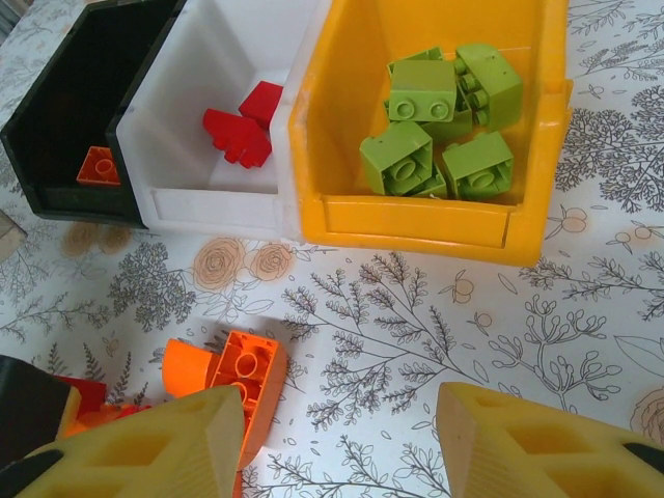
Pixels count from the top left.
Input: Is 200 mm more than the distance from the fingertips to the orange-yellow bin @ (415, 223)?
Output: yep
Input: How far sideways must you move the gripper to be aligned with the white bin @ (197, 202), in mm?
Output: left by 84 mm
Input: Up or down relative to the camera picture to get the arm pointing at the black plastic bin @ (62, 104)?
Output: up
Input: Is the gripper going to be short of the black plastic bin @ (62, 104) even after moving 110 mm in the direction it points?
Output: yep
Input: How far does the hand have to reach forward to get level with the white bin @ (197, 202), in mm?
Output: 169 mm
Input: Quick one: lateral offset from the jaws to the black plastic bin @ (62, 104), in mm?
Output: left by 217 mm
